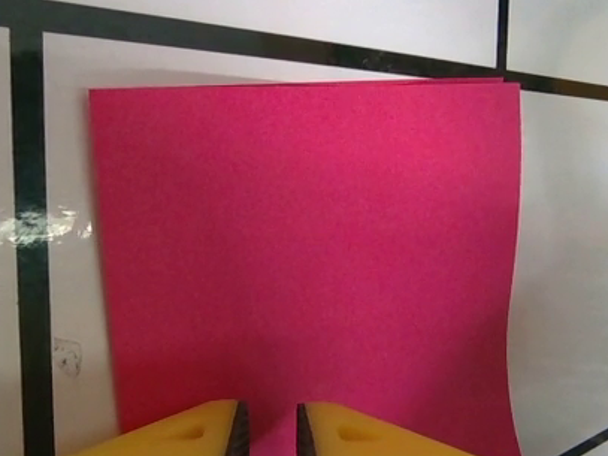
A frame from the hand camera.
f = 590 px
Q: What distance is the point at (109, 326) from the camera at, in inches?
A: About 3.2 in
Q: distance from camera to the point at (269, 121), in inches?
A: About 3.7 in
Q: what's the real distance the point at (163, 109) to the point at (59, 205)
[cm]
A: About 2.0 cm
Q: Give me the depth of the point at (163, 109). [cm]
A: About 8.2 cm
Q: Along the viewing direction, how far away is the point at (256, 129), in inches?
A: About 3.6 in
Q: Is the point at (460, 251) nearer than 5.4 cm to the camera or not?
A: No
